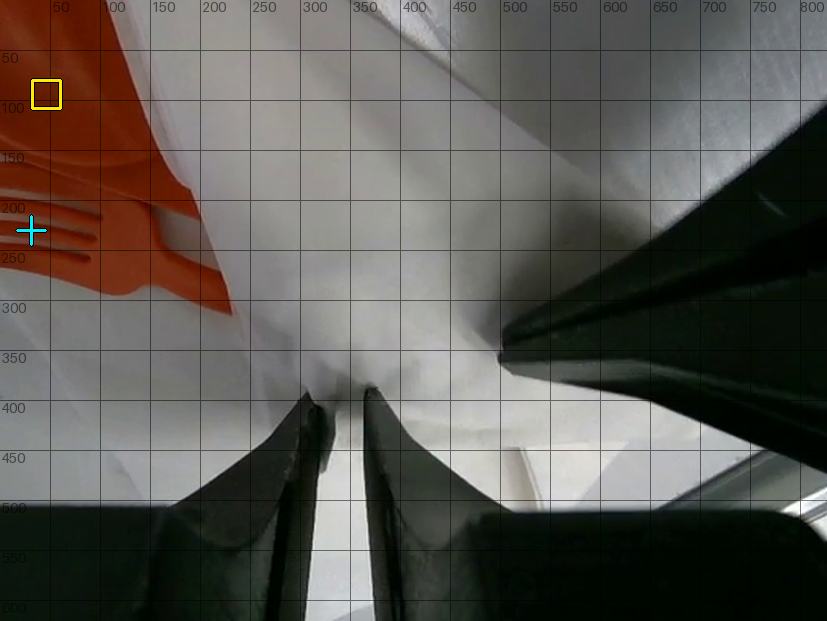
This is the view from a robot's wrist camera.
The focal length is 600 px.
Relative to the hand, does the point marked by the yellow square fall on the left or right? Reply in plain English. With respect to the fingers, the point marked by the yellow square is located on the left.
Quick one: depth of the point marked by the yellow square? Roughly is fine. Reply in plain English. The point marked by the yellow square is at a depth of 0.09 m.
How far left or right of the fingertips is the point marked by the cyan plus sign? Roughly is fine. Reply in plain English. The lateral move that lines the hand up with the point marked by the cyan plus sign is 0.05 m left.
